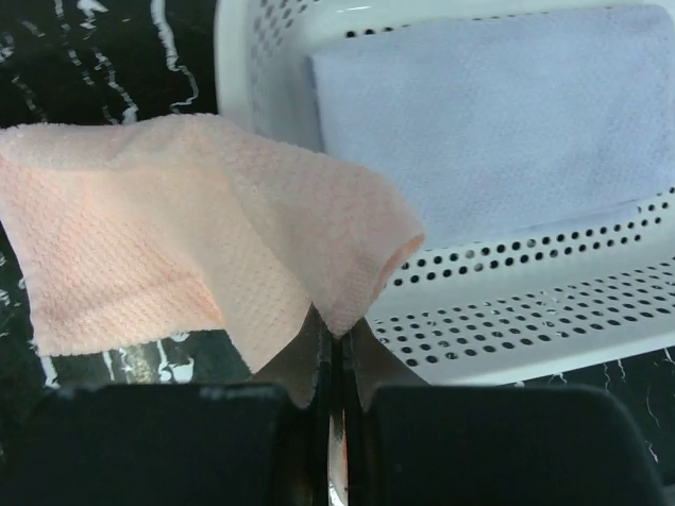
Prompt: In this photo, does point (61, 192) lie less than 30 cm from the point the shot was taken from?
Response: Yes

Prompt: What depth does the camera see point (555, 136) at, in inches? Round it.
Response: 10 in

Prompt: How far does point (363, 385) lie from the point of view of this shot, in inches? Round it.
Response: 3 in

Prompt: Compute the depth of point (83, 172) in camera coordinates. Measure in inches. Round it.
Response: 7 in

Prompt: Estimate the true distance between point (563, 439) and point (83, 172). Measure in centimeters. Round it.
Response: 20 cm

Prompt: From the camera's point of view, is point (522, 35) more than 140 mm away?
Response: Yes

